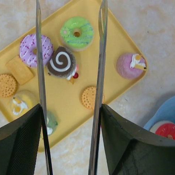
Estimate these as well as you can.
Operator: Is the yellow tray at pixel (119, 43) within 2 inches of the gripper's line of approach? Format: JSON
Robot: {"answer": false}
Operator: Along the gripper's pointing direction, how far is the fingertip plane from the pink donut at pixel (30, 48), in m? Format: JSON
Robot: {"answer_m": 0.170}
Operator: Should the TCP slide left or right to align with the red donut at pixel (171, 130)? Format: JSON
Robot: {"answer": "right"}
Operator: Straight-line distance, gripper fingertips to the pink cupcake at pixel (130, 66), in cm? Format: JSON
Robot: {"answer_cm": 20.8}
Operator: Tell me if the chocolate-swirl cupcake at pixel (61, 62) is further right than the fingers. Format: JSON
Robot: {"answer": false}
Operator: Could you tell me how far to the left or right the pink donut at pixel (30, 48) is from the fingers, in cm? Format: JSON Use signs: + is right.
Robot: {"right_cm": -7.9}
